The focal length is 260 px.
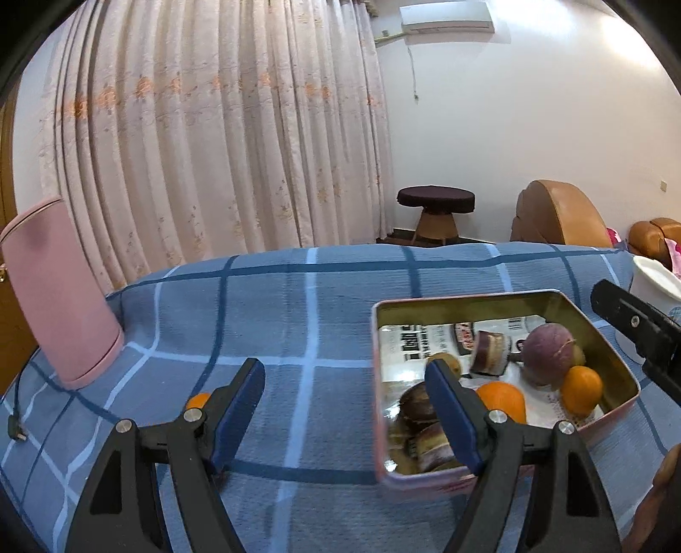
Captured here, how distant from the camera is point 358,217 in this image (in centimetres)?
199.9

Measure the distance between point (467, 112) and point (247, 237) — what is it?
2057 mm

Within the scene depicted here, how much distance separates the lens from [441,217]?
71.78 inches

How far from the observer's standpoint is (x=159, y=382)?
0.680 ft

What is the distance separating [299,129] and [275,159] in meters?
0.305

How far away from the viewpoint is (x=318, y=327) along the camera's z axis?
254 millimetres

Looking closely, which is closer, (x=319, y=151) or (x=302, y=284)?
(x=302, y=284)

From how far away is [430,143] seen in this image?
1995 millimetres

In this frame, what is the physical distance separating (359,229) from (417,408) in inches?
78.87

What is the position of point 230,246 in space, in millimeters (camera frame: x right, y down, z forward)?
(-512, -212, 1101)

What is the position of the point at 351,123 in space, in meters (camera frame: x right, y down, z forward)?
(0.063, -1.258, 1.653)

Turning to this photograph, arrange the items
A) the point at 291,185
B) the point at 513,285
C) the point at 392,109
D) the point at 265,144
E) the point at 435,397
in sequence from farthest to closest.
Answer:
1. the point at 392,109
2. the point at 291,185
3. the point at 265,144
4. the point at 513,285
5. the point at 435,397

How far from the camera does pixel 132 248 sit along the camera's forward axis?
694mm

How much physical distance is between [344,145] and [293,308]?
1803 millimetres

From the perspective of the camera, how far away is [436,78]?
1.599 m

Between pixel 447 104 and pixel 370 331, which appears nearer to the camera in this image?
pixel 370 331

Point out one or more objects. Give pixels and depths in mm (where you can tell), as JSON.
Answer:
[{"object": "pink cylinder", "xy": [60, 293]}, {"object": "small orange fruit", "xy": [198, 399]}, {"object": "purple round fruit", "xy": [548, 352], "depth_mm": 142}, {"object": "pink metal tin", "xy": [594, 347]}]

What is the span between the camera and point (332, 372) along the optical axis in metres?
0.214
